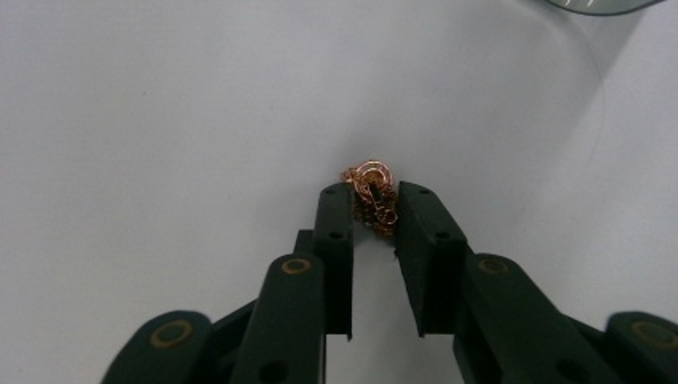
1. How far into the scene is the spot at (520, 92), counting from the camera?
A) 2 in
B) 16 in
C) 4 in
D) 8 in
C
2. i need the depth for the spot at (330, 239)
Roughly is fine.
3 in
3. distance from camera to the spot at (69, 303)?
A) 10 in
B) 15 in
C) 5 in
D) 7 in
C
